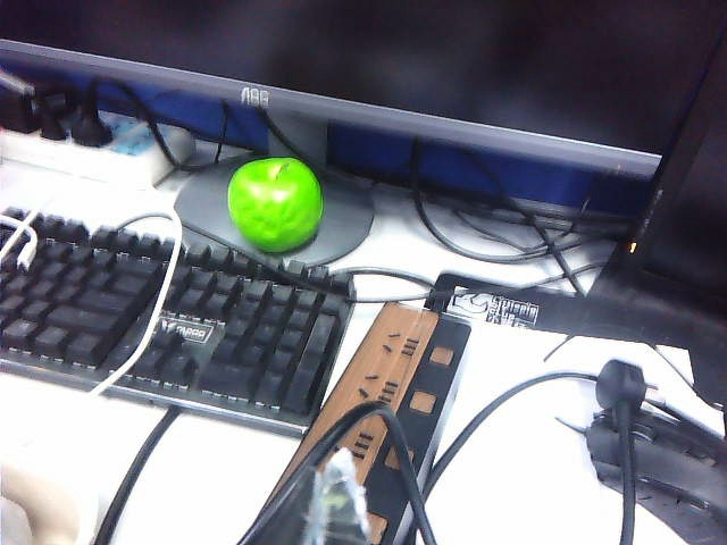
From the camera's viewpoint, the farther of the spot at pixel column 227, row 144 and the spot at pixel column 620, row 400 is the spot at pixel column 227, row 144.
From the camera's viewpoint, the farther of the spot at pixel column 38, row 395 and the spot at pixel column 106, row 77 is the spot at pixel column 106, row 77.
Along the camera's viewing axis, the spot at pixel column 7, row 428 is 32.3 cm out.
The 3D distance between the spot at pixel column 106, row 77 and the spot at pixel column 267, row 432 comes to 32.9 cm.
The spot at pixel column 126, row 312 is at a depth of 36.2 cm.
